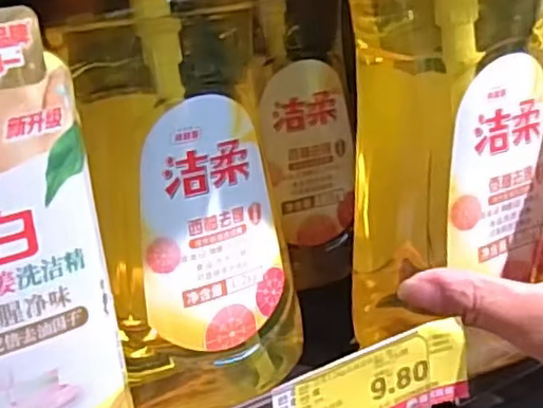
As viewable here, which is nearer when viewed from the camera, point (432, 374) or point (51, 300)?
point (51, 300)

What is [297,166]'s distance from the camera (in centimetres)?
45.6

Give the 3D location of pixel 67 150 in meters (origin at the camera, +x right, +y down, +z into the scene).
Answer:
(-0.068, -0.018, 0.229)

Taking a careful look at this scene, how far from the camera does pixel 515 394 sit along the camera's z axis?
0.34 metres

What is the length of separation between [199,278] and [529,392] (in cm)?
16.9

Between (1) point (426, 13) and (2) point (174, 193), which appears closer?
(2) point (174, 193)

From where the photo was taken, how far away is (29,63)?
21.6cm

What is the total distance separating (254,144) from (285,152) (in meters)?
0.12

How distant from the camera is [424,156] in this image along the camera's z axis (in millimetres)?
376

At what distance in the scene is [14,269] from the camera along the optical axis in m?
0.22

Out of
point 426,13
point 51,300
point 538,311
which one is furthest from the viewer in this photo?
point 426,13

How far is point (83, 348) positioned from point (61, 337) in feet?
0.03

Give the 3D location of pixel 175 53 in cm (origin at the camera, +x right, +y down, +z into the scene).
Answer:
(-4.5, -6.9, 32.5)

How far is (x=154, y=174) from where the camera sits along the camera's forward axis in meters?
0.30

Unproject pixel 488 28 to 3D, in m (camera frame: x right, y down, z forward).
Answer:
(0.103, -0.084, 0.353)

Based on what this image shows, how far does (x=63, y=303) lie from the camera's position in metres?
0.23

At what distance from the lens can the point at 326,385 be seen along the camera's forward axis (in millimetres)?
290

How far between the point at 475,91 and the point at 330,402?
151 millimetres

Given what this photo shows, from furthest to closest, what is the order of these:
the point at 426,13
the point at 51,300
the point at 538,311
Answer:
the point at 426,13
the point at 538,311
the point at 51,300

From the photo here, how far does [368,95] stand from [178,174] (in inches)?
4.47

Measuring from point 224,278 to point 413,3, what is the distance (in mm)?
160

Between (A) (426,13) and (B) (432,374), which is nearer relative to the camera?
(B) (432,374)

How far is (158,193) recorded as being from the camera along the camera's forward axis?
306 mm
